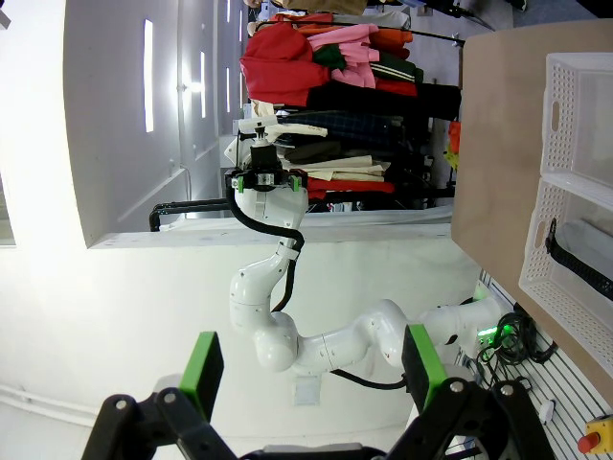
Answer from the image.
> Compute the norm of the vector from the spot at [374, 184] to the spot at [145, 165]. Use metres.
2.01m
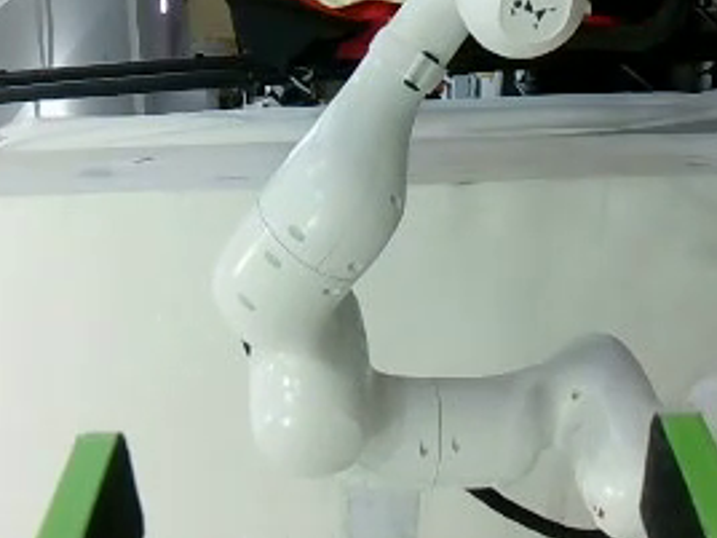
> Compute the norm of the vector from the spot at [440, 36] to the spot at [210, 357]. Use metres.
1.42m
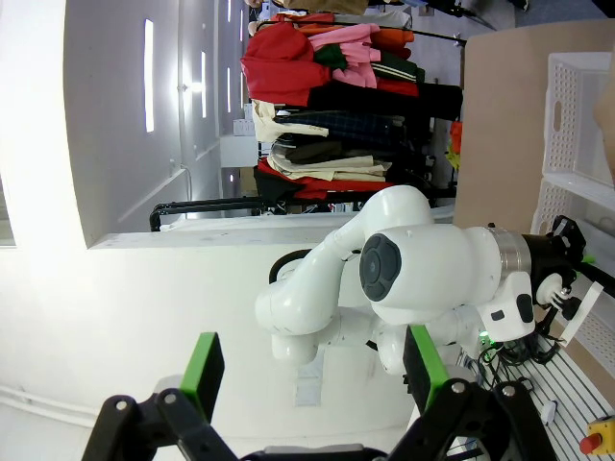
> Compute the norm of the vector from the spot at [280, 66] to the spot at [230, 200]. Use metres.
0.87m
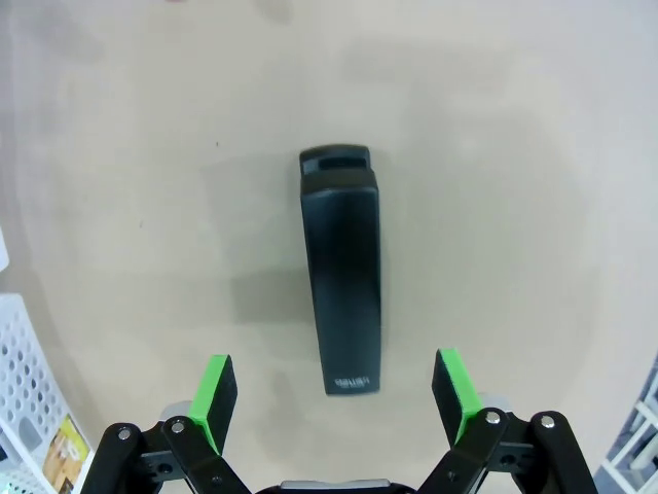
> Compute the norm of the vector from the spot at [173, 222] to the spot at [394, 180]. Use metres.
0.11m
